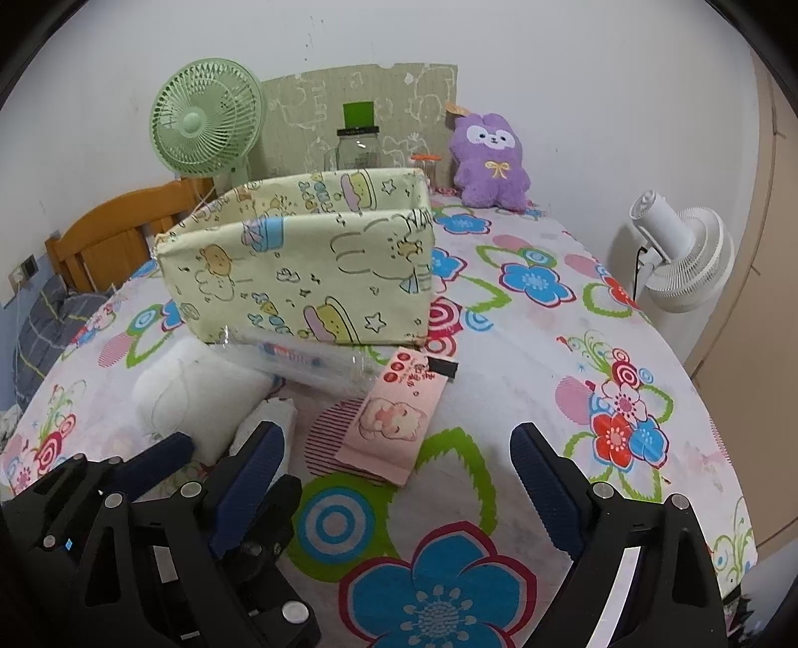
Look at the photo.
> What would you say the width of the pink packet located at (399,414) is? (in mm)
About 39 mm
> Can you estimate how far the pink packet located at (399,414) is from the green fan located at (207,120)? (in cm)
About 48.6 cm
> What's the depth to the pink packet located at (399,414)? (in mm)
About 163 mm
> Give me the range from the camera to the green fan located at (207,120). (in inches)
About 11.9 in
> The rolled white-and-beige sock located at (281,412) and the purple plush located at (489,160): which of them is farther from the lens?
The purple plush
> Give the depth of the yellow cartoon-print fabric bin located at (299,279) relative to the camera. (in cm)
About 18.1 cm
